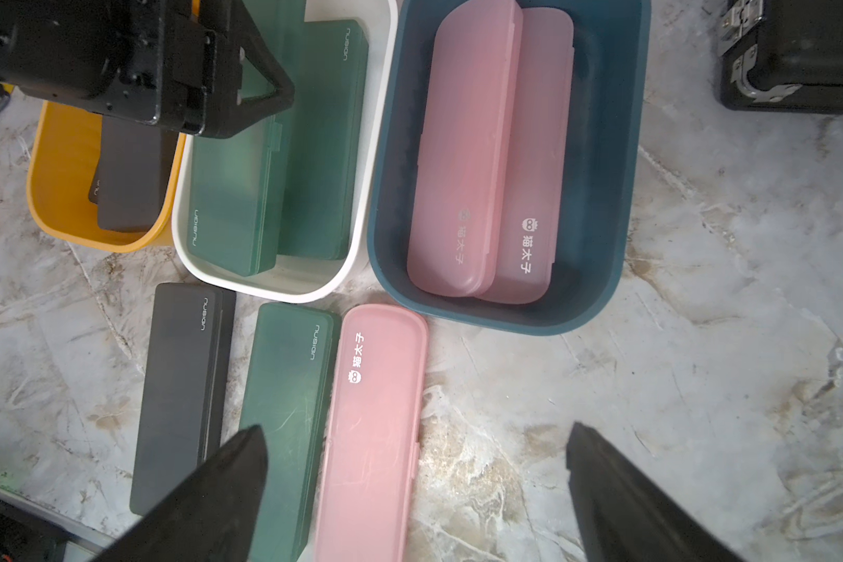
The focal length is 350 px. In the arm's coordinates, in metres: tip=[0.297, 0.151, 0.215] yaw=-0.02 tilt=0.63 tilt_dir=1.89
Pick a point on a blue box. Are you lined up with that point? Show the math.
Blue box: pixel (624, 153)
Going straight down, the gripper lands at: (477, 345)
Offset right in the image ~ 0.097 m
Offset up in the image ~ 0.121 m
Image right, in the arm's axes = (cos(yaw), sin(yaw)) = (cos(-0.02), sin(-0.02)) = (1.000, -0.020)
Image up, in the arm's axes = (-sin(yaw), cos(yaw)) = (0.020, 1.000)
Move = offset right * image right + offset up * image up = 0.097 * (1.000, -0.020) + 0.121 * (0.020, 1.000) = (0.099, 0.119) m
Target = tip + move = (0.297, 0.151) + (0.099, 0.119) = (0.396, 0.270) m
Distance to move = sqrt(0.099**2 + 0.119**2) = 0.155 m
Lined up (within 0.02 m)? 0.155 >= 0.02, so no
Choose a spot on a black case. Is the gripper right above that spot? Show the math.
Black case: pixel (131, 180)
Going straight down, the gripper lands at: (477, 345)
Offset right in the image ~ -0.296 m
Offset up in the image ~ 0.128 m
Image right, in the arm's axes = (cos(yaw), sin(yaw)) = (cos(-0.02), sin(-0.02)) = (1.000, -0.020)
Image up, in the arm's axes = (-sin(yaw), cos(yaw)) = (0.020, 1.000)
Move = offset right * image right + offset up * image up = -0.296 * (1.000, -0.020) + 0.128 * (0.020, 1.000) = (-0.293, 0.134) m
Target = tip + move = (0.297, 0.151) + (-0.293, 0.134) = (0.004, 0.285) m
Distance to move = sqrt((-0.293)**2 + 0.134**2) = 0.322 m
Lined up (within 0.02 m)? 0.322 >= 0.02, so no
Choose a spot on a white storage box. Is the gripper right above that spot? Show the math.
White storage box: pixel (272, 291)
Going straight down, the gripper lands at: (477, 345)
Offset right in the image ~ -0.145 m
Offset up in the image ~ 0.039 m
Image right, in the arm's axes = (cos(yaw), sin(yaw)) = (cos(-0.02), sin(-0.02)) = (1.000, -0.020)
Image up, in the arm's axes = (-sin(yaw), cos(yaw)) = (0.020, 1.000)
Move = offset right * image right + offset up * image up = -0.145 * (1.000, -0.020) + 0.039 * (0.020, 1.000) = (-0.144, 0.042) m
Target = tip + move = (0.297, 0.151) + (-0.144, 0.042) = (0.153, 0.193) m
Distance to move = sqrt((-0.144)**2 + 0.042**2) = 0.150 m
Lined up (within 0.02 m)? 0.150 >= 0.02, so no
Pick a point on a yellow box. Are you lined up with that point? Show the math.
Yellow box: pixel (60, 168)
Going straight down, the gripper lands at: (477, 345)
Offset right in the image ~ -0.387 m
Offset up in the image ~ 0.145 m
Image right, in the arm's axes = (cos(yaw), sin(yaw)) = (cos(-0.02), sin(-0.02)) = (1.000, -0.020)
Image up, in the arm's axes = (-sin(yaw), cos(yaw)) = (0.020, 1.000)
Move = offset right * image right + offset up * image up = -0.387 * (1.000, -0.020) + 0.145 * (0.020, 1.000) = (-0.384, 0.153) m
Target = tip + move = (0.297, 0.151) + (-0.384, 0.153) = (-0.087, 0.304) m
Distance to move = sqrt((-0.384)**2 + 0.153**2) = 0.413 m
Lined up (within 0.02 m)? 0.413 >= 0.02, so no
